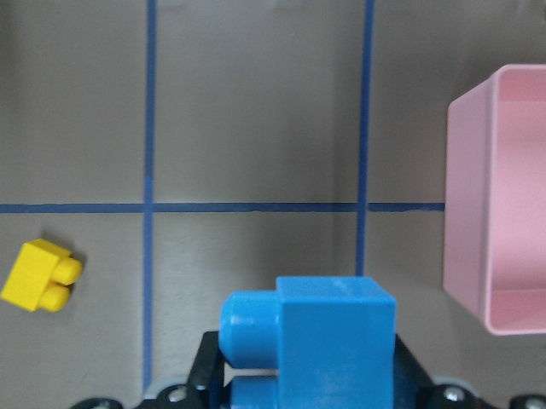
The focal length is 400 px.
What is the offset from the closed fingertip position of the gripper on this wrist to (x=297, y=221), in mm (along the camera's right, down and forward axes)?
(13, -39, 300)

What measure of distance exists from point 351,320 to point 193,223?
0.34 metres

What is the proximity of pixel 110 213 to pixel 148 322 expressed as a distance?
133 mm

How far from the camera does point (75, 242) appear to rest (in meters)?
0.45

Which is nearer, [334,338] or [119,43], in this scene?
[334,338]

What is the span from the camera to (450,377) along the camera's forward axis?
1.583 ft

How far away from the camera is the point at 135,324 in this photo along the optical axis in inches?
17.94

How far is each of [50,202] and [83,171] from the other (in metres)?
0.05

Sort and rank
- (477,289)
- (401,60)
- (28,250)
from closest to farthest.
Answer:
(477,289)
(28,250)
(401,60)

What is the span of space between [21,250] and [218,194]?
230mm

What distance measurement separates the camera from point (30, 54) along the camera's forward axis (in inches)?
17.02

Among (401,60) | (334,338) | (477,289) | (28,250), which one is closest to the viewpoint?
(334,338)

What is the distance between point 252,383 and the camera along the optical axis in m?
0.14

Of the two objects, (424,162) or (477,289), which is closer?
(477,289)

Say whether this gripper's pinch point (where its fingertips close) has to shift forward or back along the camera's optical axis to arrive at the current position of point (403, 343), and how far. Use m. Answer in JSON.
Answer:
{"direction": "back", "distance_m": 0.019}

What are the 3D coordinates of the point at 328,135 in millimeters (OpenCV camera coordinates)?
(61, -82, 457)

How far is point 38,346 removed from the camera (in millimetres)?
452

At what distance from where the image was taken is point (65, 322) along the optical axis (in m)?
0.45

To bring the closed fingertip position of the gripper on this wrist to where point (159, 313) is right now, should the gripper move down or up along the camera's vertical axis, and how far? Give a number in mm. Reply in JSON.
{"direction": "down", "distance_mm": 66}

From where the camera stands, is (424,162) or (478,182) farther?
(424,162)

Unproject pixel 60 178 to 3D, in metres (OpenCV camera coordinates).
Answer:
(-0.240, -0.031, 0.442)

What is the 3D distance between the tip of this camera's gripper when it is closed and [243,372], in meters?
0.14

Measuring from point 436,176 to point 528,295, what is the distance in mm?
177

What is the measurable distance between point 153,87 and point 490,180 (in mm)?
361

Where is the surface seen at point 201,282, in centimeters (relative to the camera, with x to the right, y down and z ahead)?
(-8.5, 8.8, 45.7)

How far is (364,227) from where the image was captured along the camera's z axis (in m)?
0.47

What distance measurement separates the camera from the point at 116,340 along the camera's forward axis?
45.6cm
